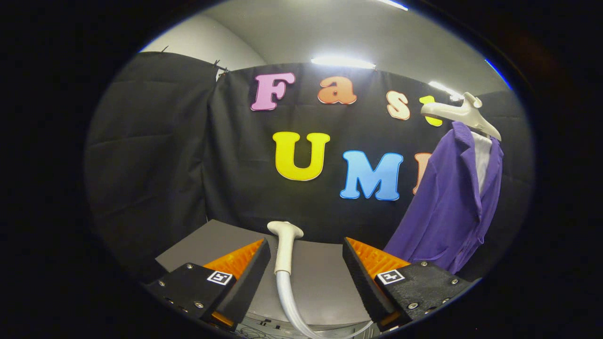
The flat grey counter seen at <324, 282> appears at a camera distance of 264 mm.
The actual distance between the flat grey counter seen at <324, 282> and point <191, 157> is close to 939 mm.
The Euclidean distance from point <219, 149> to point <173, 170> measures 319 mm.
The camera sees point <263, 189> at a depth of 850 mm.
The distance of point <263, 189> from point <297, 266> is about 601 mm.
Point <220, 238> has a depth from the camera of 381 mm.
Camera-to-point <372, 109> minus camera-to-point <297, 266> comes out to 443 mm.
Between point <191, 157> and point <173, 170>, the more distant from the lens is point <191, 157>.
